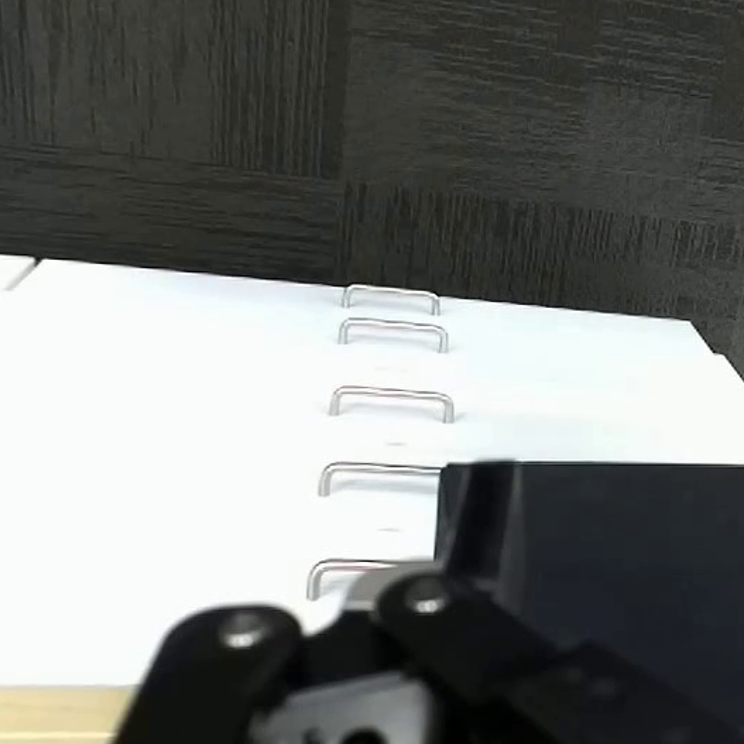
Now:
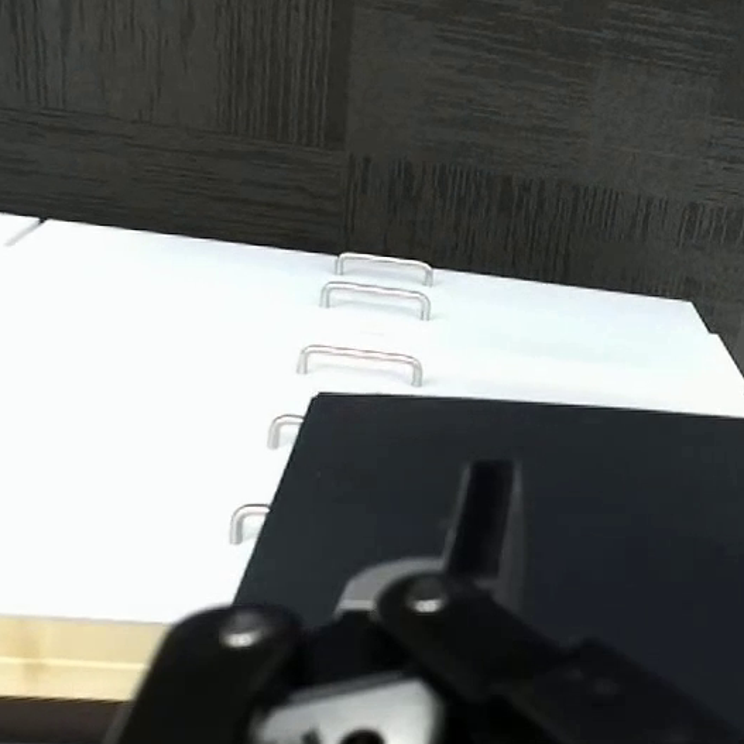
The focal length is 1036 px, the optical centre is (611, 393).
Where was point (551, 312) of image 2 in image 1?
[560, 338]
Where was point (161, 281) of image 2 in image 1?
[173, 321]
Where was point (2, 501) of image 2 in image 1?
[72, 567]
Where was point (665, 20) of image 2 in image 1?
[657, 45]
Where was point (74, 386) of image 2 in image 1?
[113, 438]
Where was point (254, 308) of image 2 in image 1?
[272, 346]
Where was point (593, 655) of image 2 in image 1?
on the gripper
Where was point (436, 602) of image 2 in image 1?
on the gripper
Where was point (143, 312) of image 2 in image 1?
[163, 356]
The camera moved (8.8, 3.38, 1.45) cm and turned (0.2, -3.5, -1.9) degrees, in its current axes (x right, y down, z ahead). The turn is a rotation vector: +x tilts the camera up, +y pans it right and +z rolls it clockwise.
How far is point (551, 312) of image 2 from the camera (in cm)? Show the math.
Match in image 1: (560, 338)
Lens distortion: small
Without the rotation = (560, 338) rotated by (-0.2, 3.5, 1.9) degrees = (625, 341)
Shift in x = 625 - 551 = 74 px
Pixels from centre = 625 - 611 = 14 px
Depth = (focal length * move right - pixels from centre * move ahead) / shift = (1036 * 8.8 - 14 * 1.45) / 74 = (9116.8 - 20.3) / 74 = 9096.5 / 74 = 122.9 cm
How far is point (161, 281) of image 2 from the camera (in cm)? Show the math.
Match in image 1: (173, 321)
Lens distortion: small
Without the rotation = (173, 321) rotated by (-0.2, 3.5, 1.9) degrees = (248, 313)
Shift in x = 248 - 161 = 87 px
Pixels from centre = 248 - 611 = -363 px
Depth = (focal length * move right - pixels from centre * move ahead) / shift = (1036 * 8.8 - (-363) * 1.45) / 87 = (9116.8 - (-526.35)) / 87 = 9643.15 / 87 = 110.8 cm
